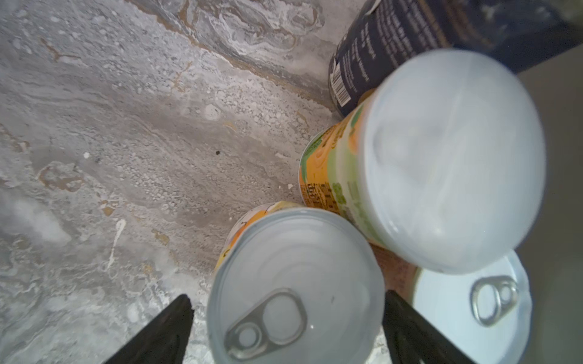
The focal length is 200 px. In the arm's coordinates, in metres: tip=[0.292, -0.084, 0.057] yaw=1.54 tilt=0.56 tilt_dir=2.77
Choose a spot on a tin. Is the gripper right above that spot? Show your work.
Tin: pixel (293, 249)
Spot straight below the gripper: (283, 306)
Offset right in the picture ≈ 0.001 m
Offset up in the picture ≈ 0.026 m
Picture right, in the arm's axes = (cos(yaw), sin(yaw)) = (cos(1.54), sin(1.54)) = (0.031, 1.000)
Picture up, in the arm's axes = (-sin(yaw), cos(yaw)) = (-1.000, 0.031)
Move = offset right × picture right + offset up × picture up = 0.001 × (0.031, 1.000) + 0.026 × (-1.000, 0.031) = (-0.026, 0.002) m
New position = tip + move = (0.292, -0.084) + (-0.026, 0.002) = (0.266, -0.082) m
Distance to move = √((-0.026)² + 0.002²) = 0.026 m
Lined up (within 0.02 m)? 0.026 ≥ 0.02, so no
